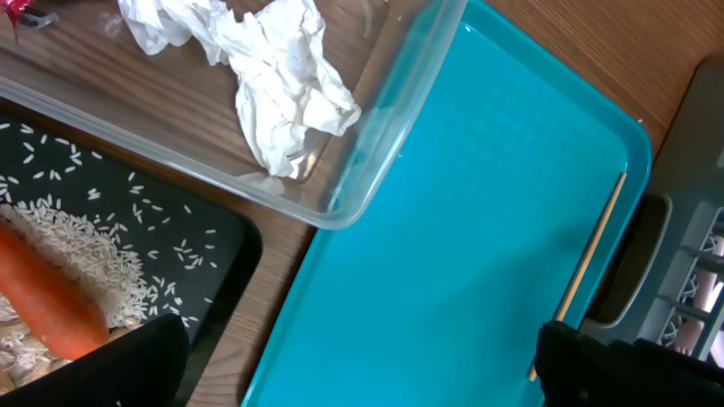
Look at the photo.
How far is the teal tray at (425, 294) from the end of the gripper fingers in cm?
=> 25.1
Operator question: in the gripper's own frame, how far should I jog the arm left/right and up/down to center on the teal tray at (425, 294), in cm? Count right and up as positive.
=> 5.7, -14.9
